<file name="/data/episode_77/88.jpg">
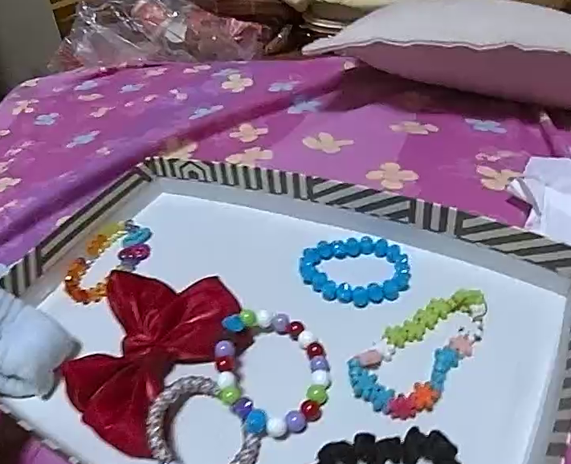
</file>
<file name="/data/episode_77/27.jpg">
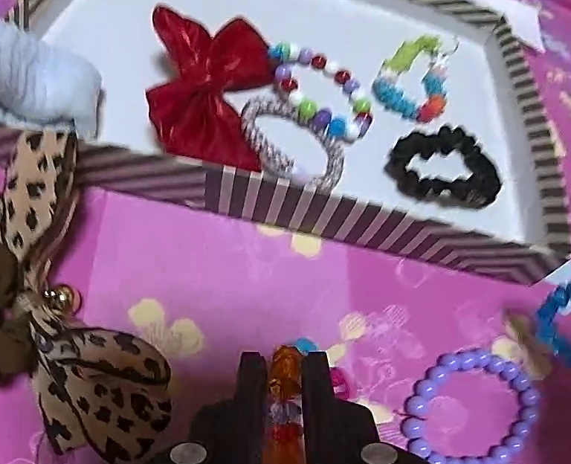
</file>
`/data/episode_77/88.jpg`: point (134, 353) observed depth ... 0.241 m
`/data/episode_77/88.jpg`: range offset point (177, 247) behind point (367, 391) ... 0.126 m
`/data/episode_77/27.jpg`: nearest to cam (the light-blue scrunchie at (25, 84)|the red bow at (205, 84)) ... the light-blue scrunchie
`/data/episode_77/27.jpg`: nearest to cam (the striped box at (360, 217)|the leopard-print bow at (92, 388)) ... the leopard-print bow
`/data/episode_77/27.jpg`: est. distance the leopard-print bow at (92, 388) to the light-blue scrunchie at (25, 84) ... 0.141 m
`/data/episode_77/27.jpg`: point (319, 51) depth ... 0.287 m
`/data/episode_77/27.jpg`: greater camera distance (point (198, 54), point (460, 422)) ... point (198, 54)
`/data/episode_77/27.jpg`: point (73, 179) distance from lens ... 0.174 m
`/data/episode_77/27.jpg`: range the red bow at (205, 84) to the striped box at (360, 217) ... 0.108 m
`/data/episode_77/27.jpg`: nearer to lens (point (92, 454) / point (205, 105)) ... point (92, 454)
